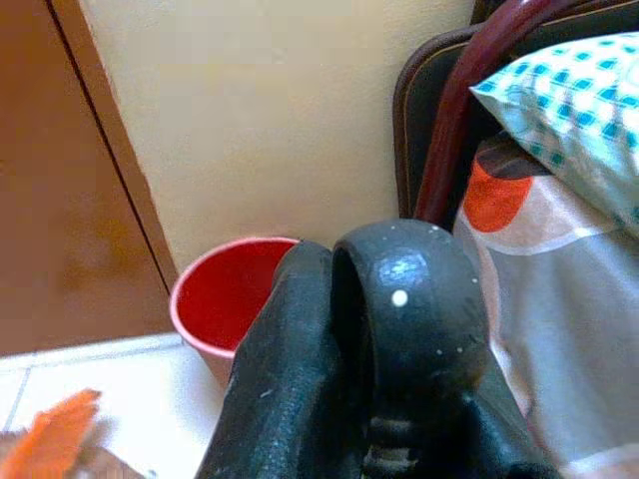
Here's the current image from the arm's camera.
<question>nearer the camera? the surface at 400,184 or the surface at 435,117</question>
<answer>the surface at 435,117</answer>
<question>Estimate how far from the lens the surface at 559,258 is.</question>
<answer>~0.413 meters</answer>
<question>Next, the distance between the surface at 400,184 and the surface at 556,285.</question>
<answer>~0.321 meters</answer>
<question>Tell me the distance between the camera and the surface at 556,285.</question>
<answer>~0.420 meters</answer>
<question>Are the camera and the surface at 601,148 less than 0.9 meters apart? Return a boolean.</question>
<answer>true</answer>
